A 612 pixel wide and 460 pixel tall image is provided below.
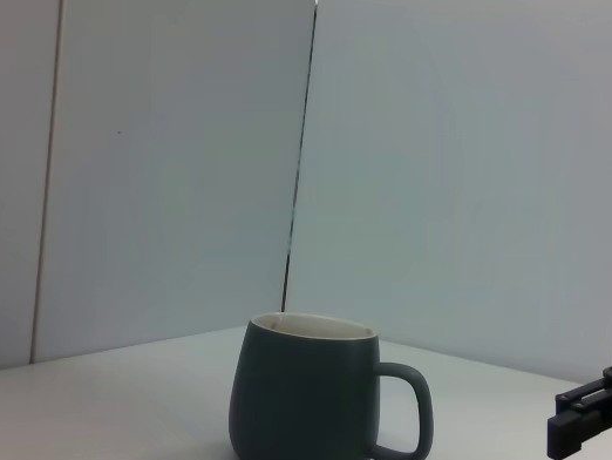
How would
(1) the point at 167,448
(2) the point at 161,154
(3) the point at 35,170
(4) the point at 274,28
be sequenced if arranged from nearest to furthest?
(1) the point at 167,448 → (3) the point at 35,170 → (2) the point at 161,154 → (4) the point at 274,28

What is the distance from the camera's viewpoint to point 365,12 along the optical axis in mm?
859

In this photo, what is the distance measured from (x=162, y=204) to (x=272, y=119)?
0.204 meters

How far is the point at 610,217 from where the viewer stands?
73.2 cm

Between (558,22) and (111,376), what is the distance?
0.559 m

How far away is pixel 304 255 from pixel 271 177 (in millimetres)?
115

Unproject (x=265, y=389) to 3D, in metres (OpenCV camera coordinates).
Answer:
(-0.023, 0.092, 0.411)

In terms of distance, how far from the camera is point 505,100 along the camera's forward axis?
0.780m

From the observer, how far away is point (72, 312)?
0.621m

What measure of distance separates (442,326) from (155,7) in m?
0.458

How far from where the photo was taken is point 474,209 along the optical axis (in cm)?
79.8

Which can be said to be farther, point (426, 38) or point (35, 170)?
point (426, 38)

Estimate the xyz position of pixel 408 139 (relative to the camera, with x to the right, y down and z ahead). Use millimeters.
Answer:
(118, -105, 835)

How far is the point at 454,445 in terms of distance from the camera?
1.668 feet

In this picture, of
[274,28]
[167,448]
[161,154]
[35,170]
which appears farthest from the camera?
[274,28]

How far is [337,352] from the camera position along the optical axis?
40.7 centimetres

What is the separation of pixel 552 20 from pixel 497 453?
1.521 feet

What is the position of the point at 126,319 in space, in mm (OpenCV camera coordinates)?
(-173, 87, 680)

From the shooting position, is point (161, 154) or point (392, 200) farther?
point (392, 200)

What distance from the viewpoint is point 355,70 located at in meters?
0.867

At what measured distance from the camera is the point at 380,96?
2.794 feet

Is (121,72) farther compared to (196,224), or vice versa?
(196,224)

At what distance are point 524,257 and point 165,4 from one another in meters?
0.446
